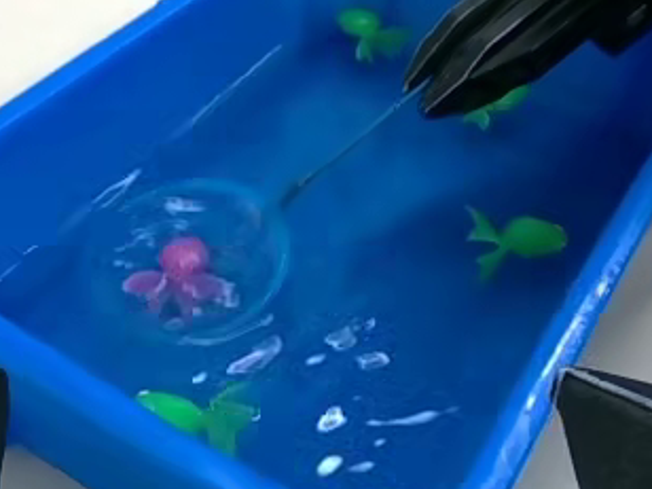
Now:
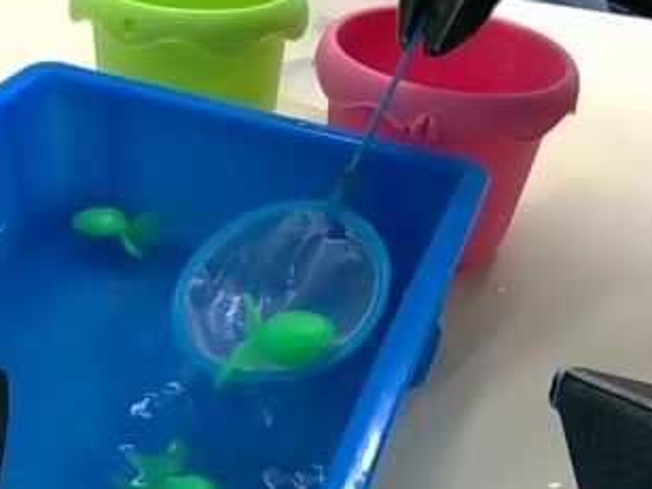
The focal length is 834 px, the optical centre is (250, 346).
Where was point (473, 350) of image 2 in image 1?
out of view
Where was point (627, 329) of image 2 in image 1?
out of view
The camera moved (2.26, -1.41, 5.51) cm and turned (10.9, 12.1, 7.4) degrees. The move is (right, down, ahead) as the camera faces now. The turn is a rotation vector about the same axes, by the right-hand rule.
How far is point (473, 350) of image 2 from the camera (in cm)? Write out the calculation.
Same point in image 1: out of view, so can't triangulate
Estimated depth: about 34.8 cm
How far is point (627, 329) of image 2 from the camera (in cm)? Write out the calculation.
Same point in image 1: out of view, so can't triangulate
Estimated depth: about 36.8 cm
